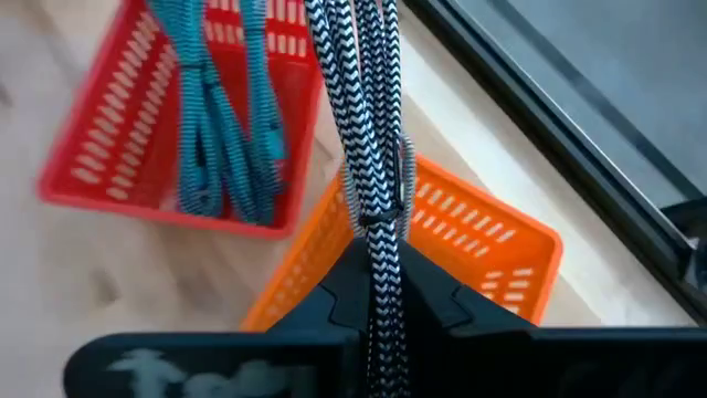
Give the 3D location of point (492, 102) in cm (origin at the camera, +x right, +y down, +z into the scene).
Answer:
(10.3, -6.9, 26.1)

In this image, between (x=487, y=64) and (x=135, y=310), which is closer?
(x=135, y=310)

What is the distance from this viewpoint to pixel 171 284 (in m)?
0.195

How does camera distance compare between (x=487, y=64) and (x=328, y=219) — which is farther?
(x=487, y=64)

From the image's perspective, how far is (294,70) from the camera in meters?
0.247

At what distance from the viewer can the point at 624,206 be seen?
8.78 inches

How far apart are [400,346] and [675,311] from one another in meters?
0.244

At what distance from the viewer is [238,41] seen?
246mm

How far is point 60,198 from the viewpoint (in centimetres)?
15.0

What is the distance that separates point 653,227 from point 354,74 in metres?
0.240

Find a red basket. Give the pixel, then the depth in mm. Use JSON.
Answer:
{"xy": [161, 124], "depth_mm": 223}

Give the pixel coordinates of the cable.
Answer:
(370, 133)

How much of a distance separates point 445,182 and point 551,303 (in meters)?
0.112

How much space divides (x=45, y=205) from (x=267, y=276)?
13.4cm

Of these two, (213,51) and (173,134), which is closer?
(173,134)

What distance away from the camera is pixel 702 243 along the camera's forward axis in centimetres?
20.7

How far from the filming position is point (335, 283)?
0.076m

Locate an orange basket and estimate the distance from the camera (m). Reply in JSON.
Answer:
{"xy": [442, 249], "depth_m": 0.216}

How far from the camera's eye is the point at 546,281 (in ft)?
0.532

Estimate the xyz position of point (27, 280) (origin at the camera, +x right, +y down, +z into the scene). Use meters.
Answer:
(-0.172, 0.044, 0.189)
